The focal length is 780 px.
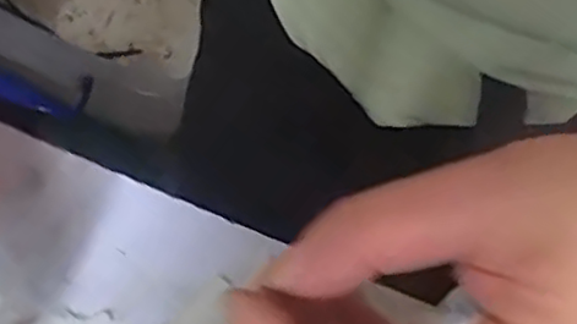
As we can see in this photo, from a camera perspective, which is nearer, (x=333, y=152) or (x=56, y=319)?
(x=56, y=319)

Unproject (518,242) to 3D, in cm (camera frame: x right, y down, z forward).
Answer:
(5.0, 1.8, 17.3)

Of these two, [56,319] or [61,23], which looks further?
[61,23]

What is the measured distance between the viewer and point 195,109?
51.6cm

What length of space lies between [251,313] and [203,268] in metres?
0.137

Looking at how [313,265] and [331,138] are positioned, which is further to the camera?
[331,138]

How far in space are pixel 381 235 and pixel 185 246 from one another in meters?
0.144

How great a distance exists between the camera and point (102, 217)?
0.316m

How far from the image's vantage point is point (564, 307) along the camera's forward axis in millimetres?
162

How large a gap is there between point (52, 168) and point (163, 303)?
7.6 cm

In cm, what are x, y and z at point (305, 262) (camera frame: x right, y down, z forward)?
(0.4, 2.5, 18.9)

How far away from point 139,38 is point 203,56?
0.430m

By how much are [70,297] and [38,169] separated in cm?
5.7

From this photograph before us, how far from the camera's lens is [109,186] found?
12.61 inches

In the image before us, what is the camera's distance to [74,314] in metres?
0.300

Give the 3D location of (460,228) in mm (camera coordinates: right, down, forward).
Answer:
(39, 15, 179)

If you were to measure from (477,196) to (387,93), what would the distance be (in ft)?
0.698

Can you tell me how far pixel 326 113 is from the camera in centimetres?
46.9

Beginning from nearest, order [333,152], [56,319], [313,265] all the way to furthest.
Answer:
[313,265], [56,319], [333,152]

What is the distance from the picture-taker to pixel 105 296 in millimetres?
304

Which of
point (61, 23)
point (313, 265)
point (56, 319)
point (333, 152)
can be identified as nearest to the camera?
point (313, 265)

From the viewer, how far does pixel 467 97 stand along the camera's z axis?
1.237ft

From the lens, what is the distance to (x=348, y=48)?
1.309 feet
